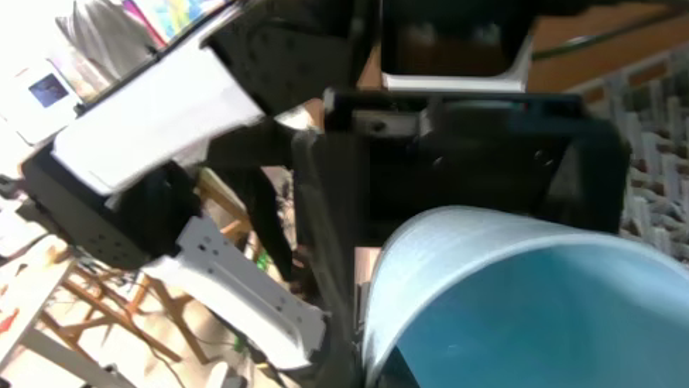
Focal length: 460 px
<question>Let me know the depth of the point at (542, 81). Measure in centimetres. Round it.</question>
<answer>83 cm</answer>
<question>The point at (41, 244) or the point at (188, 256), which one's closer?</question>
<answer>The point at (188, 256)</answer>
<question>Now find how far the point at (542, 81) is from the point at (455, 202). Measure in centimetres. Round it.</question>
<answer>76 cm</answer>
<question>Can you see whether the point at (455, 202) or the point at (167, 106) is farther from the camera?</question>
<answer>The point at (167, 106)</answer>
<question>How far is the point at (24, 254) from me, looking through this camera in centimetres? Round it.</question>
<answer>153 cm</answer>
